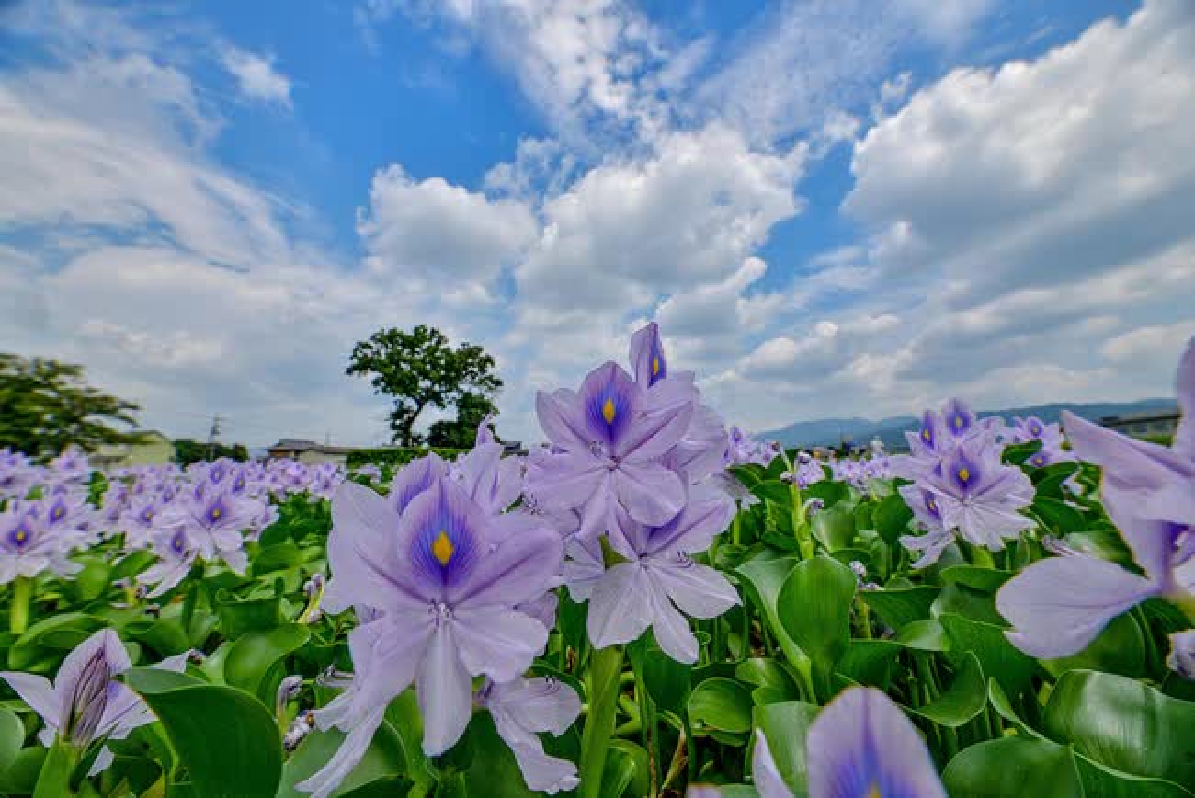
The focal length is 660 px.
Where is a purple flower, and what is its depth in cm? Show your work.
Position in the image: (609, 455)
Edge pixels: (594, 370), (625, 547)
Apparent size = √((625 − 594)² + (547 − 370)²) = 180 px
Physical size ≈ 5.5 cm
Distance = focal length × physical size ÷ apparent size = 660 × 5.5 ÷ 180 = 20.2 cm
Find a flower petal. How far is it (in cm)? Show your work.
Position in the image: (1067, 604)
Edge pixels: (1008, 620), (1148, 580)
Apparent size = √((1148 − 1008)² + (620 − 580)²) = 146 px
Physical size ≈ 3.3 cm
Distance = focal length × physical size ÷ apparent size = 660 × 3.3 ÷ 146 = 14.9 cm
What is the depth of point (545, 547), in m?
0.17
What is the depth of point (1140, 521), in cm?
14.2
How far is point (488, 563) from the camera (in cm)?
17.5
